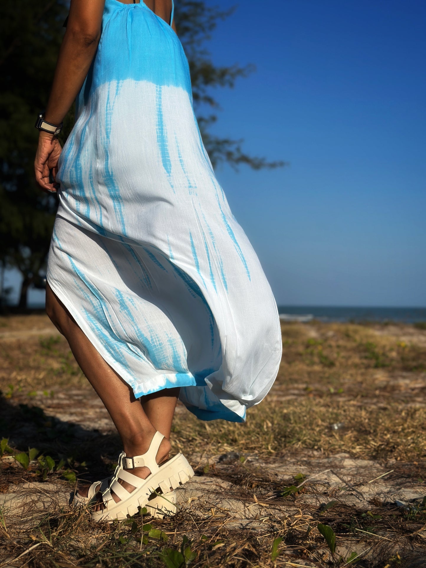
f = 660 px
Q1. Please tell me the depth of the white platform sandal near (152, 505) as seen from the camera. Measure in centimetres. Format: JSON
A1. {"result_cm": 153.8}

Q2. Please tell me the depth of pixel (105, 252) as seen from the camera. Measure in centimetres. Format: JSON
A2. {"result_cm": 161.8}

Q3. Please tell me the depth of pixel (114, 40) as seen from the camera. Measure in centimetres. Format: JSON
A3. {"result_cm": 156.0}

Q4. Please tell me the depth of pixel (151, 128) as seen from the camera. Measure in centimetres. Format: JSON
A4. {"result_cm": 152.1}

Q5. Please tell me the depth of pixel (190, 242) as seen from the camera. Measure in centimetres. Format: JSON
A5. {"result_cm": 148.7}

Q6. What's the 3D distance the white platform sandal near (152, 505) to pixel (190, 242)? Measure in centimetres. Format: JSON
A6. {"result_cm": 61.6}

